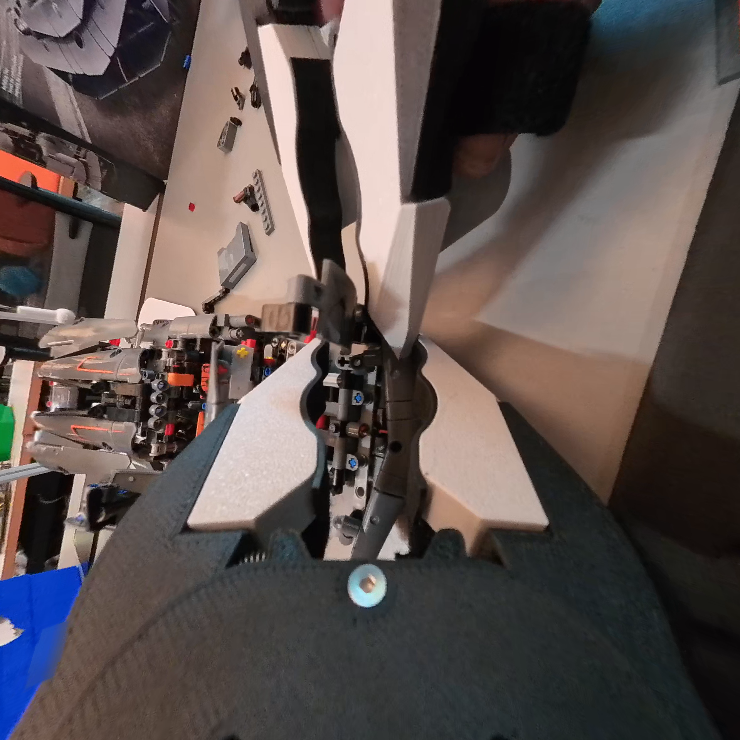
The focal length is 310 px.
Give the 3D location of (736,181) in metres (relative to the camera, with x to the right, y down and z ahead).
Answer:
(0.101, -0.052, 0.086)

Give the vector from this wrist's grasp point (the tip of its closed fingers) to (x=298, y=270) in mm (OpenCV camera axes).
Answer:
(-51, -55, 68)

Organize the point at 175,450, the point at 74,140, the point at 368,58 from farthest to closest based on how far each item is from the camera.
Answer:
the point at 74,140
the point at 175,450
the point at 368,58

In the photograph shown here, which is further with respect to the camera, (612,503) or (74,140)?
(74,140)

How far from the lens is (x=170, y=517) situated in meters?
0.06

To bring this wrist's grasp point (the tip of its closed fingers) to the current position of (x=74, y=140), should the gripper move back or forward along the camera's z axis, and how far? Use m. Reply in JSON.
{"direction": "forward", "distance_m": 0.176}

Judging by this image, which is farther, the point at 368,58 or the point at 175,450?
the point at 175,450

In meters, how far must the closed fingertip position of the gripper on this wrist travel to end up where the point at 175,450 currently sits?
0.16

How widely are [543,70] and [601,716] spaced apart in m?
0.11

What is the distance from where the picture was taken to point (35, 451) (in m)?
0.23

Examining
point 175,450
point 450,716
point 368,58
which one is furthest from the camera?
point 175,450

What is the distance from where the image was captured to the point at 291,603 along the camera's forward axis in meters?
0.05

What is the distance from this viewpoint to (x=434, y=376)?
0.10 metres

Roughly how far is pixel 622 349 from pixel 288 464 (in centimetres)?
11.6

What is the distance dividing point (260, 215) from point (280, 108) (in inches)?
6.30

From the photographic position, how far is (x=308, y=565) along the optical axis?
5.2 cm

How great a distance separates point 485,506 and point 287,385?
0.215 feet

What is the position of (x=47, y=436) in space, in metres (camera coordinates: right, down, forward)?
(-0.240, 0.050, 0.231)

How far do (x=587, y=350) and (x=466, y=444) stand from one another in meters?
0.07

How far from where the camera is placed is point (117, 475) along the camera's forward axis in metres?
0.18

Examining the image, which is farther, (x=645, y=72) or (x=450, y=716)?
(x=645, y=72)

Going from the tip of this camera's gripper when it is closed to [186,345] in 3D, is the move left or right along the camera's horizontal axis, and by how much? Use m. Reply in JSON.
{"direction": "left", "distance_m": 0.126}

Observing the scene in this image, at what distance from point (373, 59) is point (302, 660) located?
10.9cm

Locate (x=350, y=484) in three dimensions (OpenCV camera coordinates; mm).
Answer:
(-10, 59, 159)

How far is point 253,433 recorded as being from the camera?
82mm

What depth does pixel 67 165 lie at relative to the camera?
1.147 feet

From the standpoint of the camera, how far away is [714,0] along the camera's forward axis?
0.10 meters
